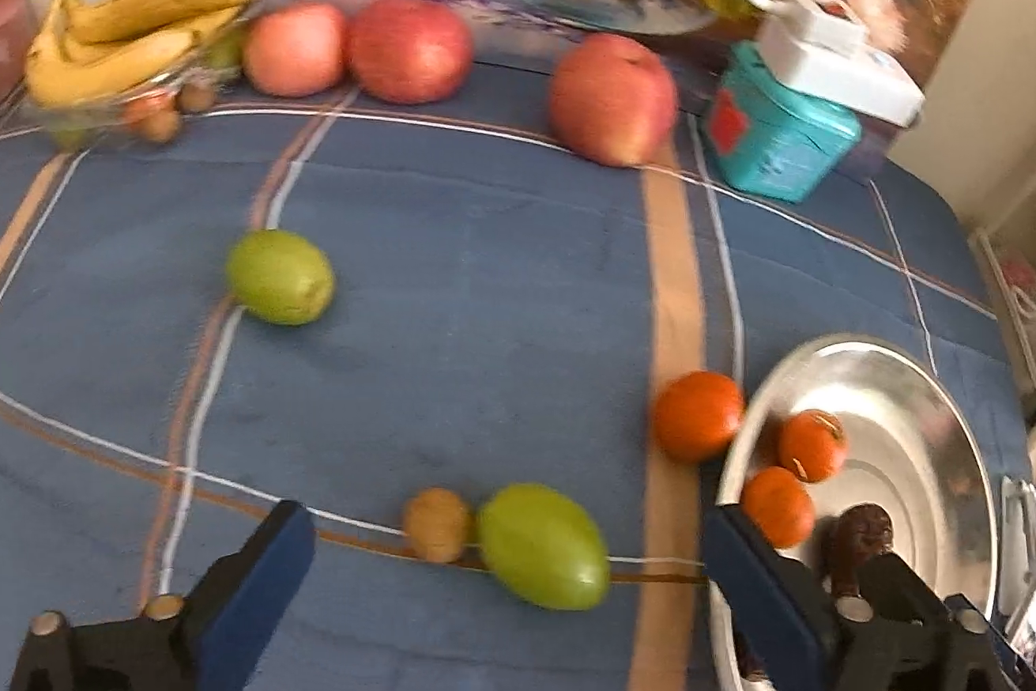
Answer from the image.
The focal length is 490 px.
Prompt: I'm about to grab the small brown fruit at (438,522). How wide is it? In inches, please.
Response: 1 inch

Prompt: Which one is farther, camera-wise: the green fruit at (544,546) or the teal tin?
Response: The teal tin

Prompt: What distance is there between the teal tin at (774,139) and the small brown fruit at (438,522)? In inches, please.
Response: 11 inches

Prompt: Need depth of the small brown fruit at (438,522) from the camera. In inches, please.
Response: 6 inches

